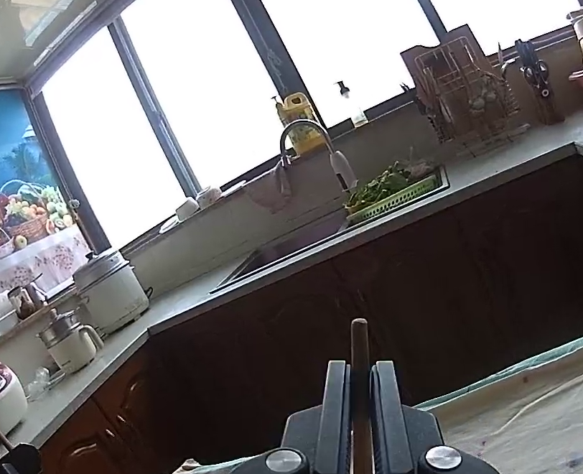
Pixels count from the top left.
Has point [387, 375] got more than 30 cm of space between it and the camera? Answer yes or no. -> No
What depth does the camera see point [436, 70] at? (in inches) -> 52.0
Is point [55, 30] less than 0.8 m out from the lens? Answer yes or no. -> No
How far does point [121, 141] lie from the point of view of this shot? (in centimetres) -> 216.3
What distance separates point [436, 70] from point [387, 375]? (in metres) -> 1.416
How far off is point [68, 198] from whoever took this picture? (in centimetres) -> 225.4
